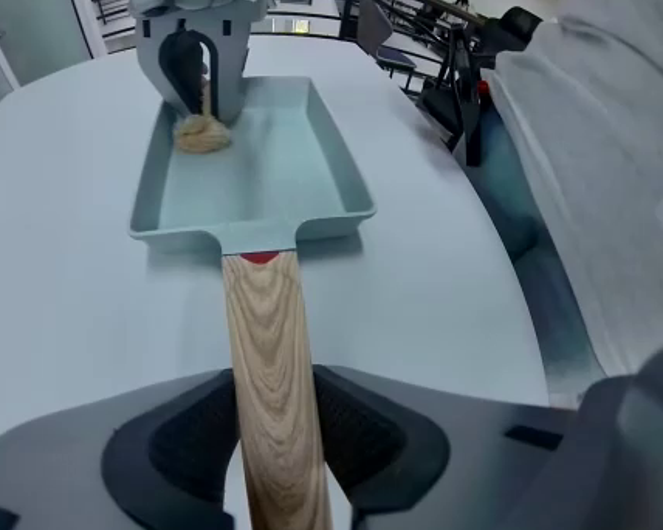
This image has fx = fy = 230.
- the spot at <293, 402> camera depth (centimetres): 9
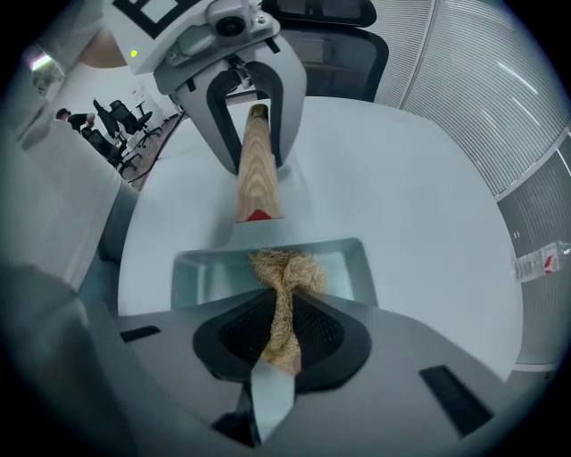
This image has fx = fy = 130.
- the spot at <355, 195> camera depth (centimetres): 14
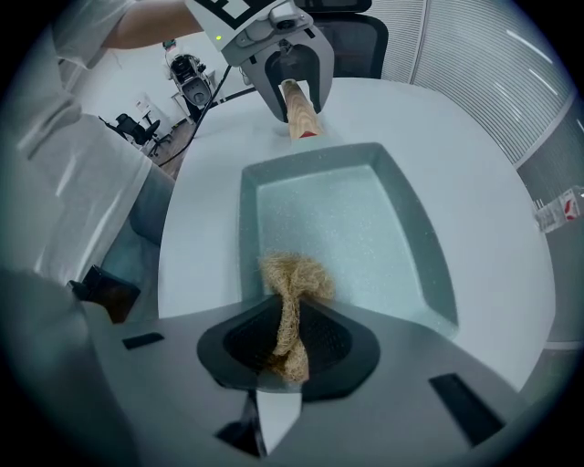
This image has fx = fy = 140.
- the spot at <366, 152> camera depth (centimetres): 13
